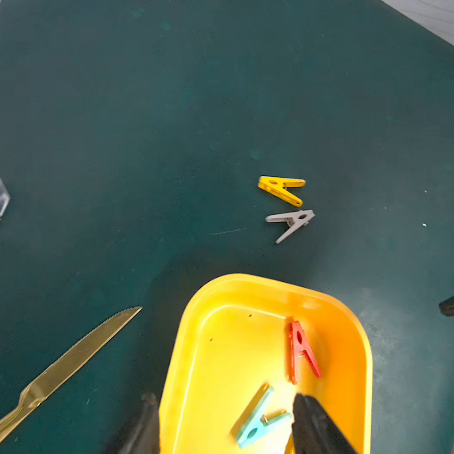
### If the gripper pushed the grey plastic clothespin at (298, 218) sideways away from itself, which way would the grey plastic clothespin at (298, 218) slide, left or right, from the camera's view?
Right

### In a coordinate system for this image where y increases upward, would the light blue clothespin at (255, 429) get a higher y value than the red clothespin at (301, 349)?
No

